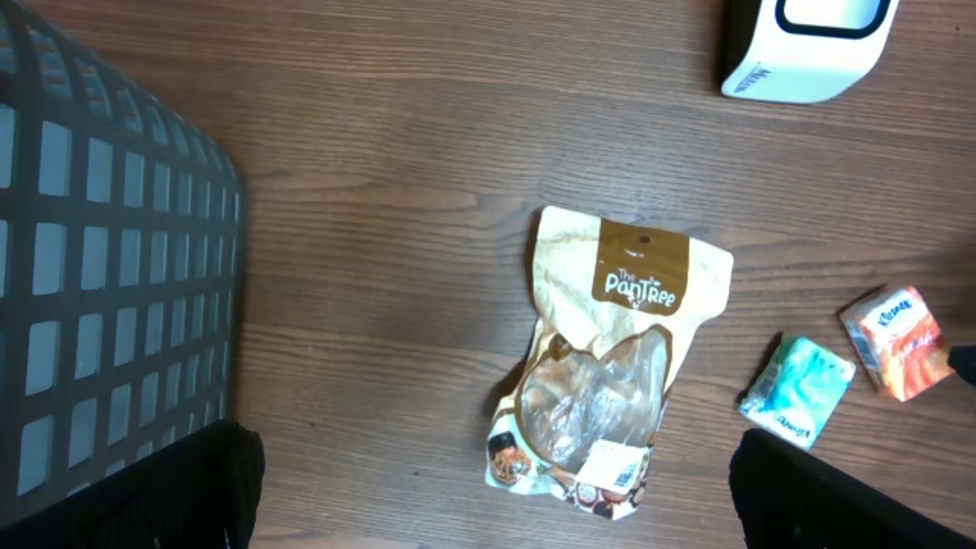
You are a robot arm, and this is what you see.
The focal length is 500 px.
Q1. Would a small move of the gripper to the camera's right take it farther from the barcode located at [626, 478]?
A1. no

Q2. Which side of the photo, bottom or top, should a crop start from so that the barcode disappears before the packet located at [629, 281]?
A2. bottom

